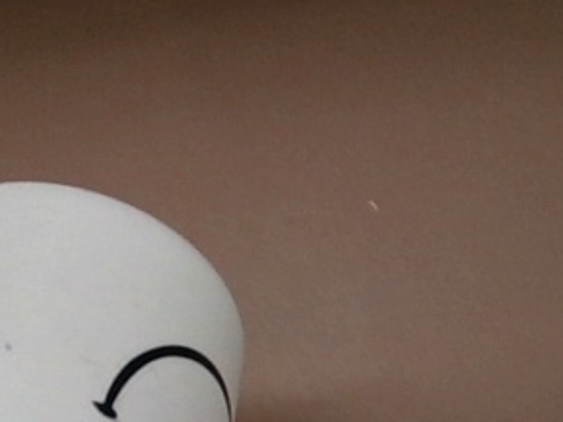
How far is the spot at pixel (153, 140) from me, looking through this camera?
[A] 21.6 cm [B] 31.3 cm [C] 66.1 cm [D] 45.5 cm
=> D
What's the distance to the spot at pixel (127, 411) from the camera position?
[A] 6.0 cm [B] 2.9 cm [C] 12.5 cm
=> C
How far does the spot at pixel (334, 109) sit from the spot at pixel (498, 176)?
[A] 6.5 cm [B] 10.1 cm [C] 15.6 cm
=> B
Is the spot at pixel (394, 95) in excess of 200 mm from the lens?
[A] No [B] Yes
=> B
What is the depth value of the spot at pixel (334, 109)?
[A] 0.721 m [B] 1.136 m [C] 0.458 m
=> C
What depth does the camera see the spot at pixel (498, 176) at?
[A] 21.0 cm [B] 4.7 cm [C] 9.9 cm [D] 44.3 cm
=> D
